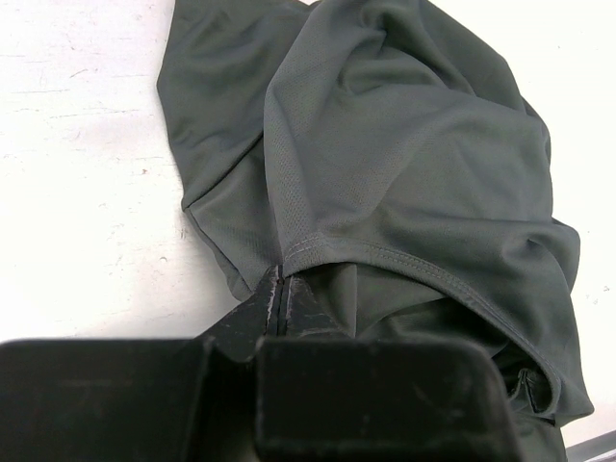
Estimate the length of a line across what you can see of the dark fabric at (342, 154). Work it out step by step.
Real size ≈ 29.2 cm
Opposite edges: (165, 56), (572, 282)
Size in the image = √((572 - 165)² + (282 - 56)²) = 466 px
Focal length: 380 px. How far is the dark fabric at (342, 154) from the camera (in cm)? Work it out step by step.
Distance = focal length × real size / size in the image = 380 × 29.2 / 466 = 23.8 cm
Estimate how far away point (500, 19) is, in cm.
30.9
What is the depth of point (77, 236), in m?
0.219
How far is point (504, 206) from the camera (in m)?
0.228
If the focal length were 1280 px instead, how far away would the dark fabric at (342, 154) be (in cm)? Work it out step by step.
Distance = focal length × real size / size in the image = 1280 × 29.2 / 466 = 80.2 cm
